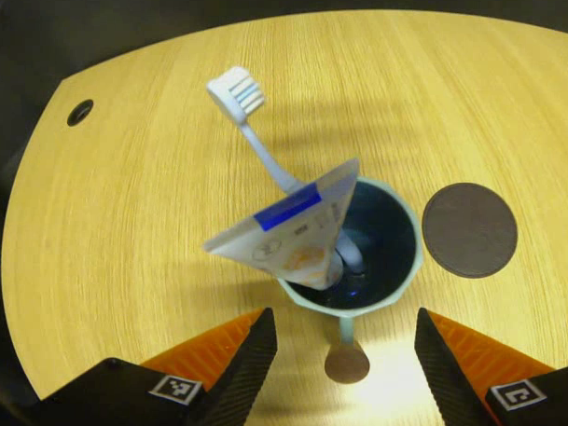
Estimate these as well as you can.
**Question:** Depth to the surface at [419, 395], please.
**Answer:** 21.1 cm from the camera.

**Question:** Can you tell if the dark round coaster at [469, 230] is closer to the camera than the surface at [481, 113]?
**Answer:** Yes.

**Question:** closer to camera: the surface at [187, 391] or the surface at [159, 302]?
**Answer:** Going with the surface at [187, 391].

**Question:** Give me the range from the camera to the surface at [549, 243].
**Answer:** The surface at [549, 243] sits about 23.7 cm away.

